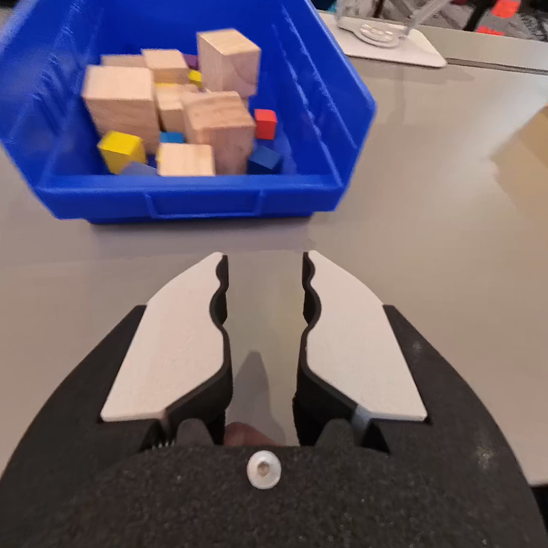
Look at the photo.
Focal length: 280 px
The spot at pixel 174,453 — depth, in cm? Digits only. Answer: 5.1
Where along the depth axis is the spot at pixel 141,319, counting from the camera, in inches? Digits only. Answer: 3.4
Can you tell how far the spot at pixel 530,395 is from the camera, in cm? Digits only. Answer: 19.3
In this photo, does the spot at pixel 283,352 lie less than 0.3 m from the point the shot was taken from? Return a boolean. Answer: true
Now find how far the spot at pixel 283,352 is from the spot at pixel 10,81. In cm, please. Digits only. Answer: 22.0
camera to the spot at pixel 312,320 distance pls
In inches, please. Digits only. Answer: 4.0
